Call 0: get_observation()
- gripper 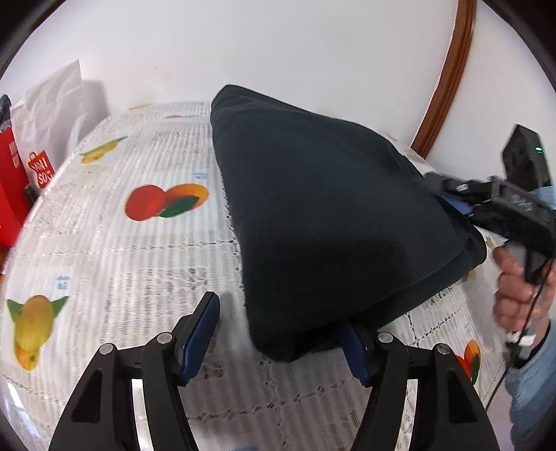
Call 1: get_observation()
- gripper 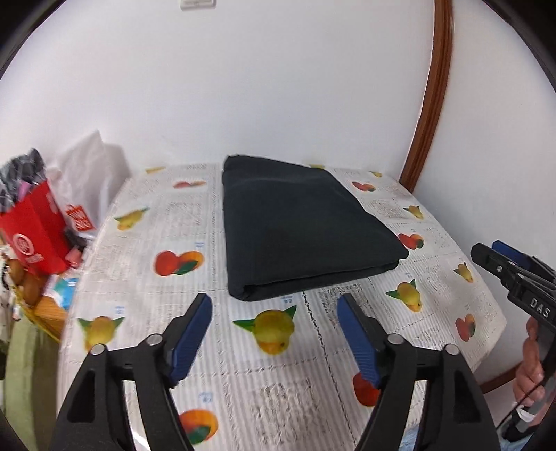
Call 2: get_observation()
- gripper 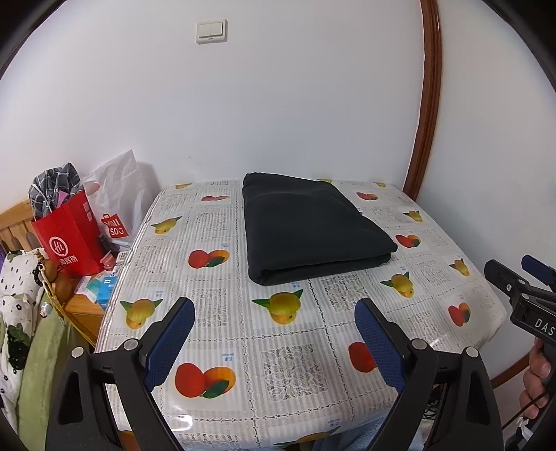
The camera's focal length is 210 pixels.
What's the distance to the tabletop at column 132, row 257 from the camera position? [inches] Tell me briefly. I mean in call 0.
Looks like 5.3 inches.
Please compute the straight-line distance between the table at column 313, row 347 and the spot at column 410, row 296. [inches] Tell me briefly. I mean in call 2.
About 8.4 inches.
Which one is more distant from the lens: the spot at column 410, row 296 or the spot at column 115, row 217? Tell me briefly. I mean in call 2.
The spot at column 115, row 217, I'd say.
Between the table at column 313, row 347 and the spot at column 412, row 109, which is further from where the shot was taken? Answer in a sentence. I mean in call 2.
That's the spot at column 412, row 109.
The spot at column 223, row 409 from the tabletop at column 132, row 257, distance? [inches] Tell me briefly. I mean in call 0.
Roughly 4.8 inches.
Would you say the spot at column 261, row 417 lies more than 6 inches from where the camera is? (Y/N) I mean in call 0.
N
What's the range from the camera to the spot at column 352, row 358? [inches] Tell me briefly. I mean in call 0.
Roughly 3.1 inches.
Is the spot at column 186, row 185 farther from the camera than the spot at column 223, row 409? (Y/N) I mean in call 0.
Y
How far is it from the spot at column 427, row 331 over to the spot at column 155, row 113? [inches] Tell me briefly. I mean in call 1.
29.2 inches
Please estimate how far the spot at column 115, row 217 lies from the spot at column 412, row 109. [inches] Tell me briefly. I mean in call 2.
About 42.4 inches apart.
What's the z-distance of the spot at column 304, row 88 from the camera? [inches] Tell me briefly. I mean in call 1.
17.9 inches.
